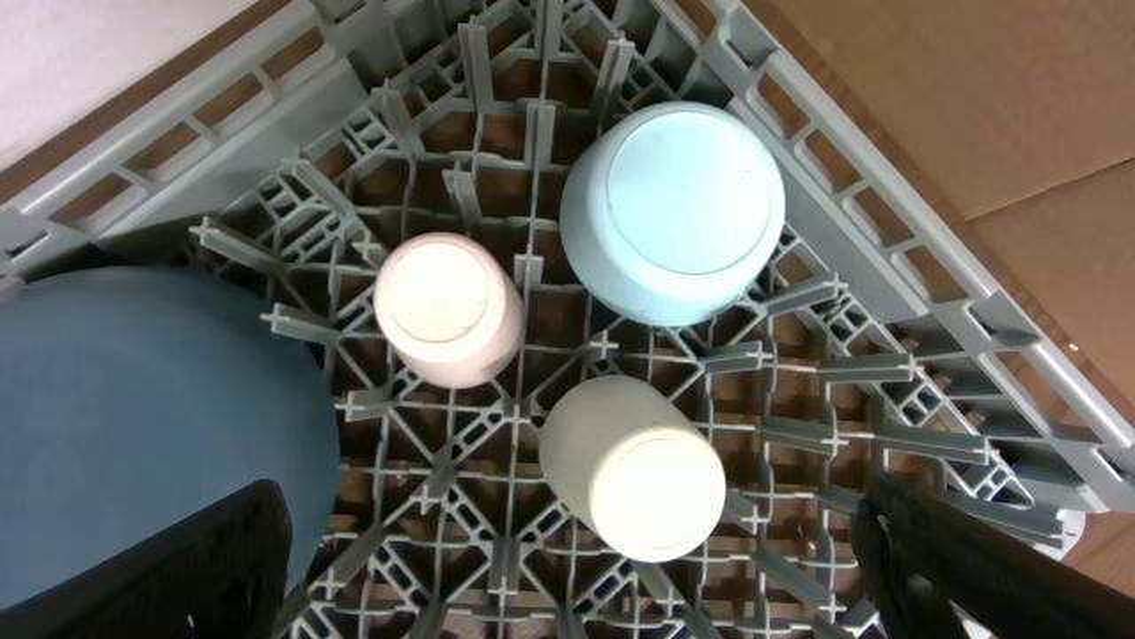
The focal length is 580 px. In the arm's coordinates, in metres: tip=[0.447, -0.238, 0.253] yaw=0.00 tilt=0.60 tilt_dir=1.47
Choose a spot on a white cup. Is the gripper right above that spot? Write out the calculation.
White cup: at (628, 460)
Going straight down, the gripper lands at: (537, 449)
Gap right in the picture ≈ 0.035 m
Gap up in the picture ≈ 0.001 m
Picture right, in the arm's axes = (cos(yaw), sin(yaw)) = (cos(0.00), sin(0.00)) = (1.000, 0.000)
Picture up, in the arm's axes = (-sin(yaw), cos(yaw)) = (0.000, 1.000)
Move = gap right × picture right + gap up × picture up = 0.035 × (1.000, 0.000) + 0.001 × (0.000, 1.000) = (0.035, 0.001) m
New position = tip + move = (0.447, -0.238) + (0.035, 0.001) = (0.482, -0.237) m
Length of the move = √(0.035² + 0.001²) = 0.035 m
Lined up (within 0.02 m)? 0.035 ≥ 0.02, so no
